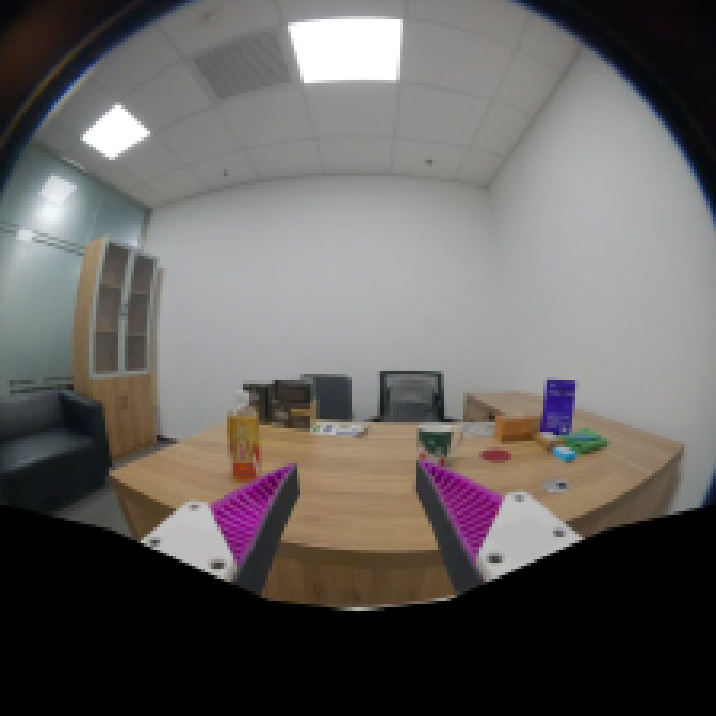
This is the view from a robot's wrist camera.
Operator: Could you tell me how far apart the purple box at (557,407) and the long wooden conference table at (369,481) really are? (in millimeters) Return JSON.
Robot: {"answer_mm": 685}
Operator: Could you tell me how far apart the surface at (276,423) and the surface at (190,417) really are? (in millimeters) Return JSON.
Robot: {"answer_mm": 1802}
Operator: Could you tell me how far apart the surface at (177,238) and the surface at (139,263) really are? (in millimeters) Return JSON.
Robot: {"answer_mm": 530}
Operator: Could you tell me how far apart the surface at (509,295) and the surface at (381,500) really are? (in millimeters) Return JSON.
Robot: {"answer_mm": 2008}
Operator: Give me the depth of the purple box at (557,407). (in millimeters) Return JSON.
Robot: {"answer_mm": 749}
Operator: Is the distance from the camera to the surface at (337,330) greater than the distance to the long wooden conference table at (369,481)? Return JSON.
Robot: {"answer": true}
